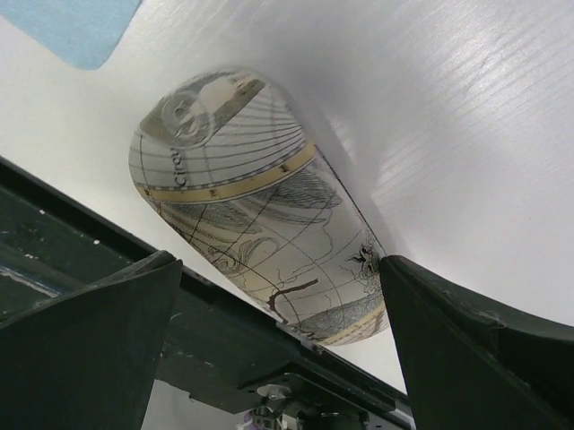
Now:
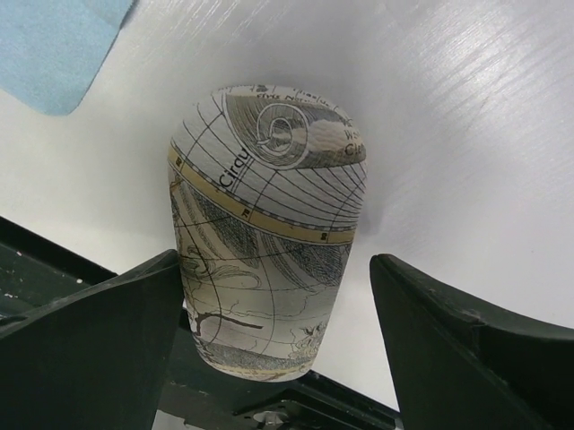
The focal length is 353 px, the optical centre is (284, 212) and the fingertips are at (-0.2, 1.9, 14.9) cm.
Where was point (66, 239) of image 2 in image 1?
[84, 198]
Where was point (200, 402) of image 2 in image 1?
[206, 374]
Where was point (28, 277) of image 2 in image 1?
[49, 236]
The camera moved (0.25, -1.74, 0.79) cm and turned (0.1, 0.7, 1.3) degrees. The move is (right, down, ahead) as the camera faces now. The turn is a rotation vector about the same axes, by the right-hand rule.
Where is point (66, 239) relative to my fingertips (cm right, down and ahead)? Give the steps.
Match in image 1: (84, 198)
Lens distortion: small
Without the rotation = (84, 198) rotated by (-0.1, -0.7, -1.3) degrees = (78, 203)
Parallax in y = 203 - 239 = -36 px
Pixels from centre = 203 - 212 = -9 px
Depth = (focal length · move down - pixels from centre · move ahead) / parallax = (353 · (-1.74) - (-9) · 0.79) / (-36) = (-614.22 - (-7.11)) / (-36) = -607.11 / (-36) = 16.9 cm
Right of the camera ≈ -10.6 cm
Down from the camera ≈ 1.3 cm
Offset = (right, down, depth) - fingertips = (-10.6, 1.3, 16.9) - (-0.2, 1.9, 14.9) = (-10.4, -0.6, 2.0) cm
If I closed now, would that point be between the fingertips? no
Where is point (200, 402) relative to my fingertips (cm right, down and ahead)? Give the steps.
Match in image 1: (206, 374)
Lens distortion: small
Without the rotation = (206, 374) rotated by (-0.1, -0.7, -1.3) degrees = (205, 377)
Parallax in y = 377 - 402 = -25 px
Pixels from centre = 377 - 212 = 165 px
Depth = (focal length · move down - pixels from centre · move ahead) / parallax = (353 · (-1.74) - 165 · 0.79) / (-25) = (-614.22 - 130.35) / (-25) = -744.57 / (-25) = 29.8 cm
Right of the camera ≈ -7.2 cm
Down from the camera ≈ 16.2 cm
Offset = (right, down, depth) - fingertips = (-7.2, 16.2, 29.8) - (-0.2, 1.9, 14.9) = (-7.0, 14.3, 14.9) cm
If I closed now, would that point be between the fingertips? no
